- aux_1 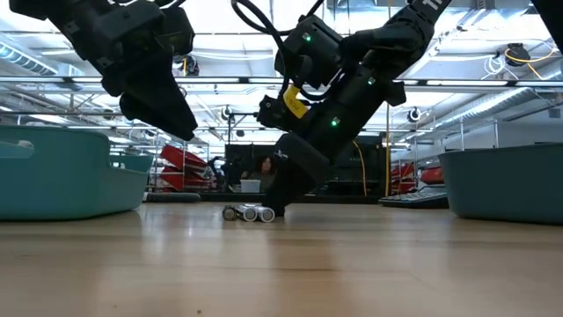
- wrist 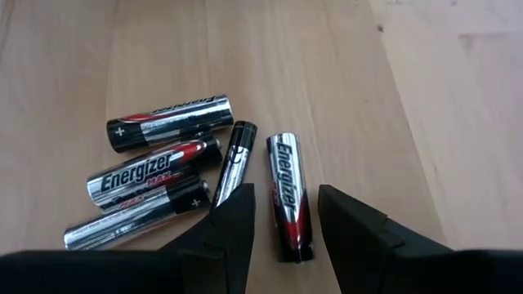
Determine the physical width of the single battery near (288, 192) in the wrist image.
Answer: 1.3 cm
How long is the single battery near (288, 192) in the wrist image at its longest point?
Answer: 5.0 cm
